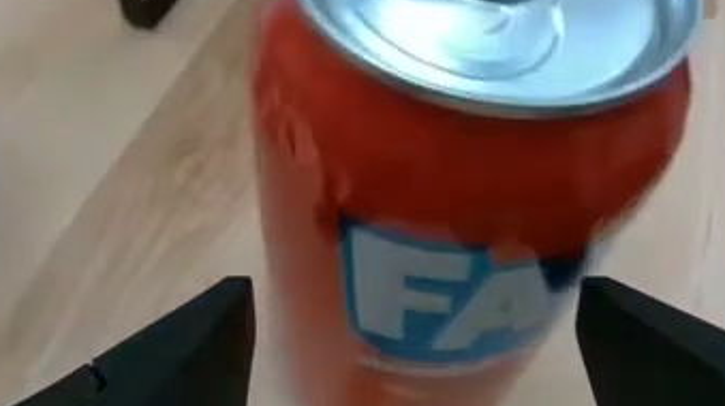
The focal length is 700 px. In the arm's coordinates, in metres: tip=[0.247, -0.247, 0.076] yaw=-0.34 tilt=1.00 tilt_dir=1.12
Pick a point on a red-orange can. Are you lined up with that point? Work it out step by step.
Red-orange can: pixel (475, 118)
Going straight down, the gripper lands at: (415, 306)
Gap right in the picture ≈ -0.002 m
Gap up in the picture ≈ 0.008 m
Picture right, in the arm's axes = (cos(yaw), sin(yaw)) = (cos(-0.34), sin(-0.34)) = (0.943, -0.333)
Picture up, in the arm's axes = (-sin(yaw), cos(yaw)) = (0.333, 0.943)
Move = gap right × picture right + gap up × picture up = -0.002 × (0.943, -0.333) + 0.008 × (0.333, 0.943) = (0.001, 0.008) m
Goal = tip + move = (0.247, -0.247) + (0.001, 0.008) = (0.248, -0.239) m
Length of the move = √(0.001² + 0.008²) = 0.008 m
Lined up (within 0.02 m)? 0.008 < 0.02, so yes
